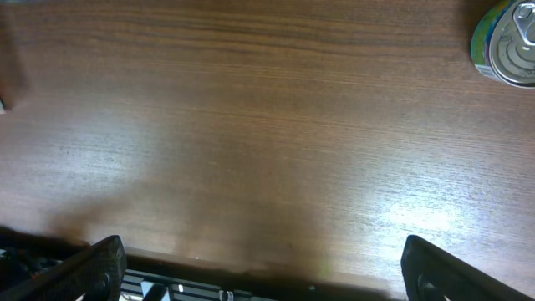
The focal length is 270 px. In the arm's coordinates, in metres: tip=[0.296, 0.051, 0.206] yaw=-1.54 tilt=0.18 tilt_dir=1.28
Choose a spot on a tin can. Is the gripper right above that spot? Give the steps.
Tin can: at (502, 47)
Where the gripper would land: (300, 110)
Offset right in the image ~ 0.158 m
Offset up in the image ~ 0.066 m
Image right, in the arm's axes = (cos(yaw), sin(yaw)) = (cos(-1.54), sin(-1.54)) = (0.031, -1.000)
Image up, in the arm's axes = (-sin(yaw), cos(yaw)) = (1.000, 0.031)
Move = offset right * image right + offset up * image up = 0.158 * (0.031, -1.000) + 0.066 * (1.000, 0.031) = (0.071, -0.156) m
Target = tip + move = (0.296, 0.051) + (0.071, -0.156) = (0.367, -0.105) m
Distance to move = sqrt(0.071**2 + (-0.156)**2) = 0.171 m
Lined up (within 0.02 m)? 0.171 >= 0.02, so no
